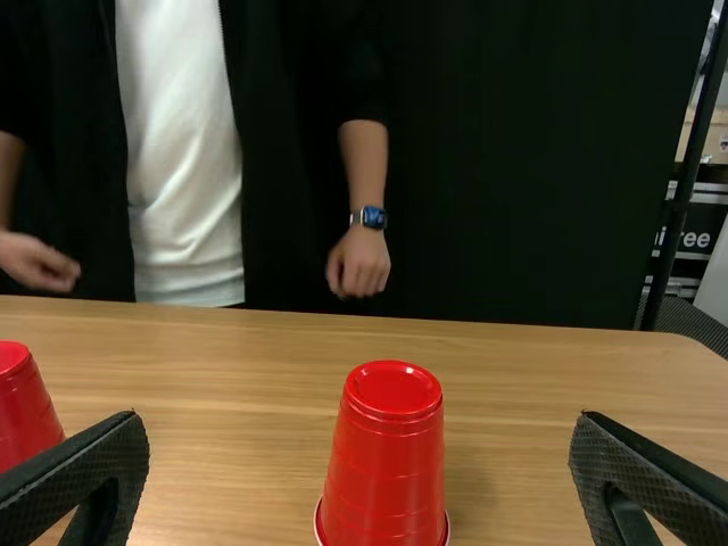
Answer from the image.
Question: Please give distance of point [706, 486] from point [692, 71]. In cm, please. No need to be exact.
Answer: 105 cm

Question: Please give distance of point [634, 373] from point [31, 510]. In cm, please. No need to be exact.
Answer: 60 cm

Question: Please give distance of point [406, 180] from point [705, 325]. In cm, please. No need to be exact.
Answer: 168 cm

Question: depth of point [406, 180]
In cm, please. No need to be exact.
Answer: 83 cm

